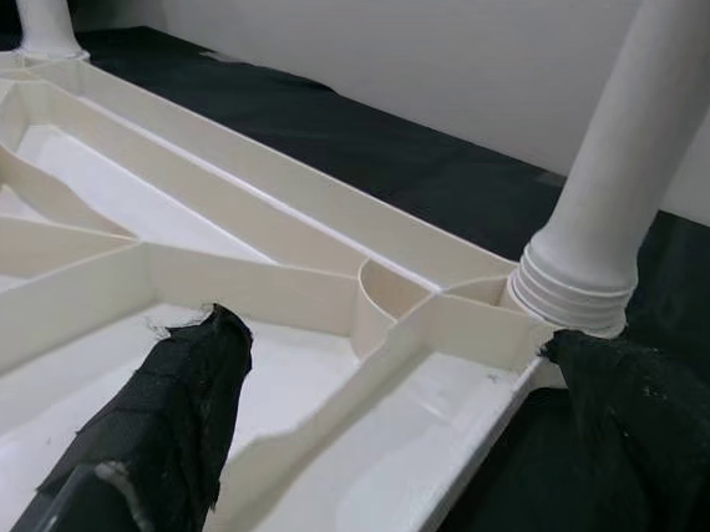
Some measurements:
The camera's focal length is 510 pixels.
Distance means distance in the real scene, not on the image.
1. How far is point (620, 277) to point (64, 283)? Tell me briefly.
Around 20.6 cm, point to point.
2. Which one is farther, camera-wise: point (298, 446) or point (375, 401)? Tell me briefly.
Farther: point (375, 401)
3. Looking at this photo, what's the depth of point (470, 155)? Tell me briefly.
Maybe 48.6 cm.
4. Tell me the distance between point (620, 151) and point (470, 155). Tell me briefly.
Looks like 32.9 cm.
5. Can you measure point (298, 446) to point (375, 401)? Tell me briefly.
Somewhere around 4.0 cm.
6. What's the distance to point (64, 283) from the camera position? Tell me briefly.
It's about 18.8 cm away.
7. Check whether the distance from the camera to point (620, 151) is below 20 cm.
yes
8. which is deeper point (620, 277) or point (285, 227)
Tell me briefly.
Point (285, 227).
